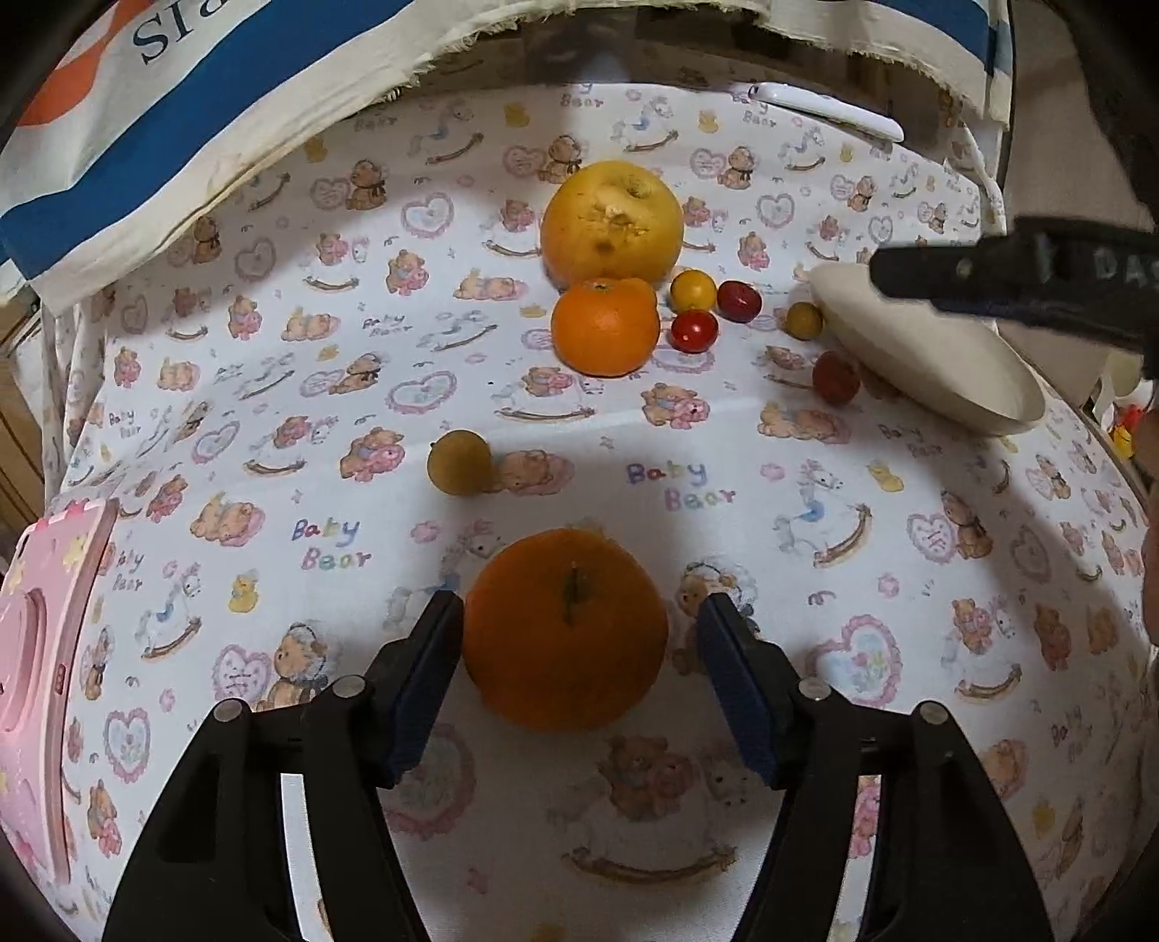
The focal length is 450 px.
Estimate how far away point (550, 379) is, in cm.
20.7
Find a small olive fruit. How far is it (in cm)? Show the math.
Location: (459, 461)
Endpoints: (459, 430), (459, 495)
Apparent span = 495 - 430 = 65 px
Real span: about 2.3 cm
Depth = focal length * real span / apparent span = 450 * 2.3 / 65 = 15.9 cm
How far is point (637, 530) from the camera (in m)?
0.15
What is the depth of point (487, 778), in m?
0.10
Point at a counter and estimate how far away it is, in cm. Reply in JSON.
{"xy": [942, 580], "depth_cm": 12.5}
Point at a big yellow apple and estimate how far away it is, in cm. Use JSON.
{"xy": [612, 221], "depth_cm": 21.0}
